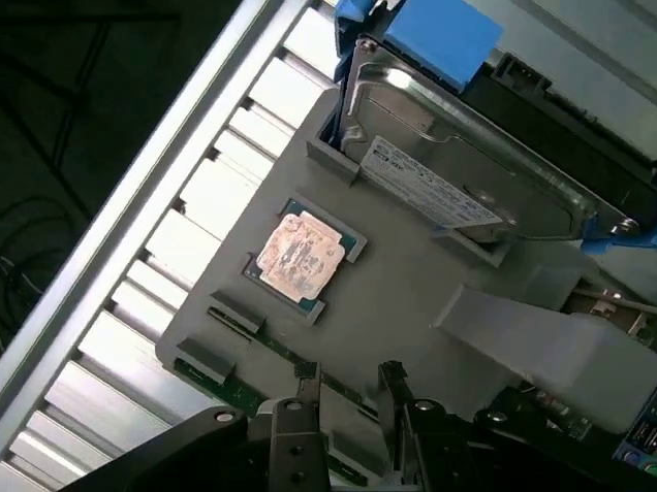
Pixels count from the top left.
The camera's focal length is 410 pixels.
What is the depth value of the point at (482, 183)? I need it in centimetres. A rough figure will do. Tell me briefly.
Around 14 cm.
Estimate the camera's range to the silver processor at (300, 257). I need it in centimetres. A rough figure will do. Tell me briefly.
About 24 cm.
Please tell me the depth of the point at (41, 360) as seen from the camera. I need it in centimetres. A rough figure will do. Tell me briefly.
About 26 cm.
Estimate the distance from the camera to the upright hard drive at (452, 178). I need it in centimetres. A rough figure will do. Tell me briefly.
Depth: 15 cm.
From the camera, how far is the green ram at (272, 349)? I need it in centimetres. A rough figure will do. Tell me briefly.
23 cm or so.
